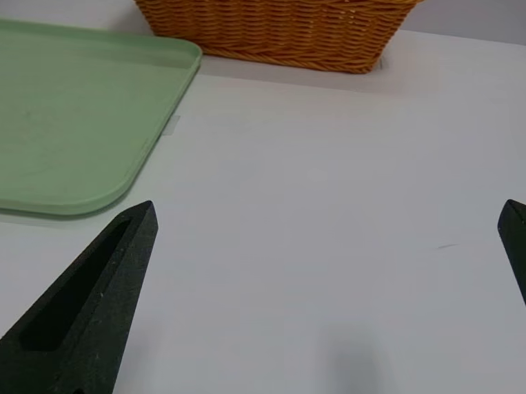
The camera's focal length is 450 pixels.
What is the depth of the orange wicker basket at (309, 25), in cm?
44.1
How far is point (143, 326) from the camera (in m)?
0.21
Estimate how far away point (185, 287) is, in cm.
23.1
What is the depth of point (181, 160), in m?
0.31
